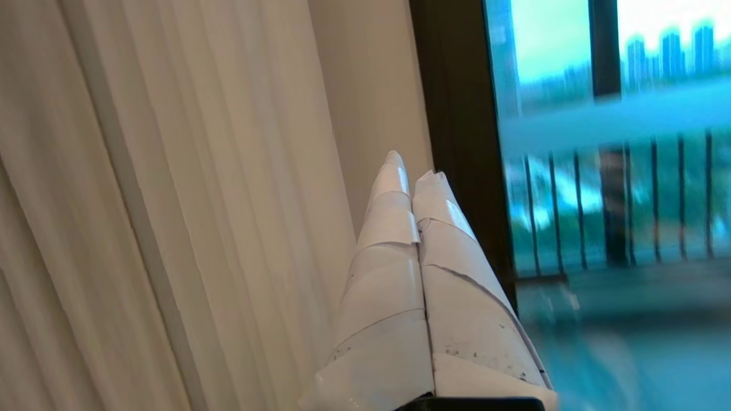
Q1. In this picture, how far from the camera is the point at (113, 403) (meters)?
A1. 0.51 m

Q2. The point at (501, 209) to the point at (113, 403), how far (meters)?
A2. 0.60 m

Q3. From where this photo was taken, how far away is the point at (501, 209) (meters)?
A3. 0.65 m

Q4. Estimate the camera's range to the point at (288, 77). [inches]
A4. 19 in

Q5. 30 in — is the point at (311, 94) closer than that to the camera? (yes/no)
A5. yes

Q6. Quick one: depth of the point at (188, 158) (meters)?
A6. 0.50 m

